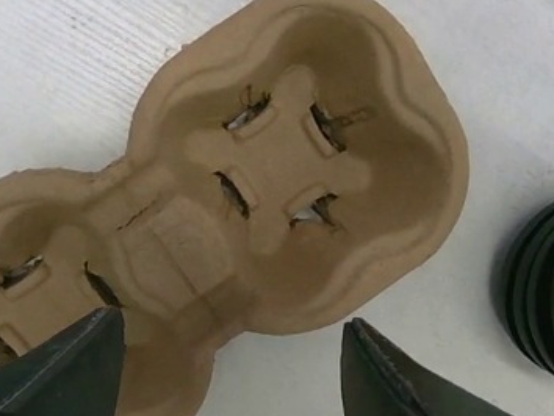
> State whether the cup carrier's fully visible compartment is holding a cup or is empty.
It is empty, with no cup in it.
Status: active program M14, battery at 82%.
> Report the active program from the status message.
M14
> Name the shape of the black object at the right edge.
Round
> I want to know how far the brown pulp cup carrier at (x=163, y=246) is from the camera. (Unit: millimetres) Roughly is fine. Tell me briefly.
From the lens, the brown pulp cup carrier at (x=163, y=246) is about 202 mm away.
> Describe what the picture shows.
A brown molded pulp cup carrier lies on a white surface between two dark gripper fingers, with a round, ridged black object partly visible at the right edge.
